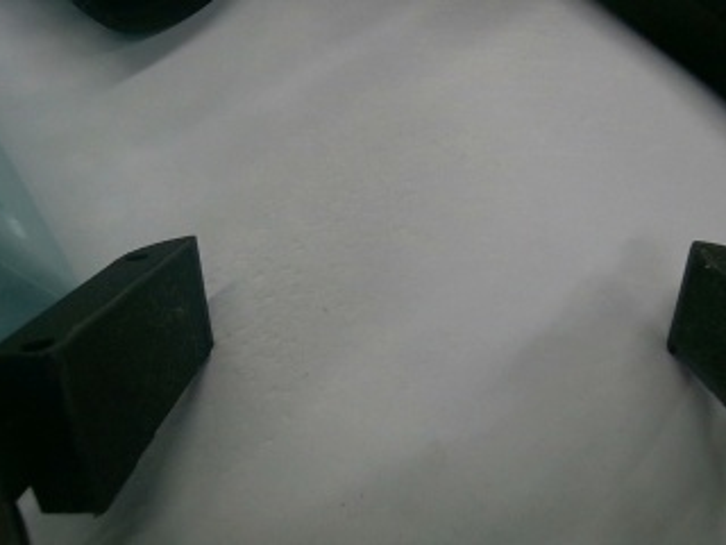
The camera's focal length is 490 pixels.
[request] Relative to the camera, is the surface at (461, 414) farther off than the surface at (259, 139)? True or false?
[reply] False.
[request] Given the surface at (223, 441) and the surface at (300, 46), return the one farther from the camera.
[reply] surface at (300, 46)
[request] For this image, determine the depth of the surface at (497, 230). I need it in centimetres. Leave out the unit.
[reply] 10.8
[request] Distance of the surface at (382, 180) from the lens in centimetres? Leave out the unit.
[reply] 11.5
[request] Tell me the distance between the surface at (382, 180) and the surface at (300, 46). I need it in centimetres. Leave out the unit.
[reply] 4.8
